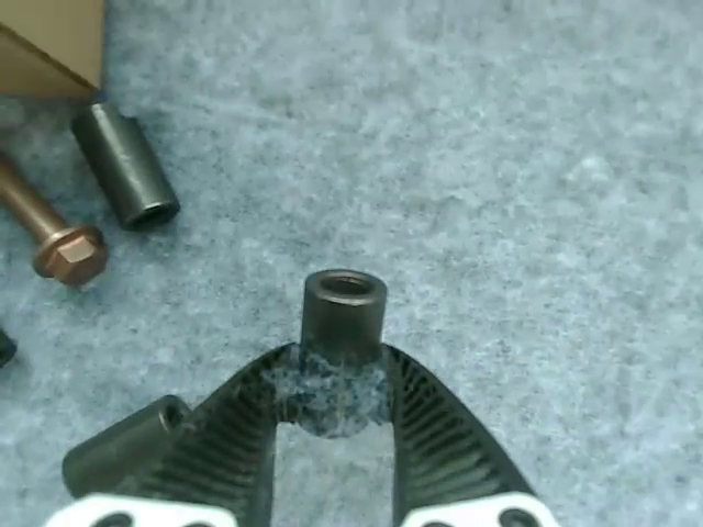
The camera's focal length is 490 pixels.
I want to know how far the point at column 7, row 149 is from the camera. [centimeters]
15.8 centimeters
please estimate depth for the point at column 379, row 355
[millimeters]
113 millimeters
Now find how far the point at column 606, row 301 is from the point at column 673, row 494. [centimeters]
6.2 centimeters
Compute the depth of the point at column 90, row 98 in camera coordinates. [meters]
0.157 meters
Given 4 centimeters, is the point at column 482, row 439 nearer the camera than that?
no
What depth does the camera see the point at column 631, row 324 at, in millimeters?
151 millimeters
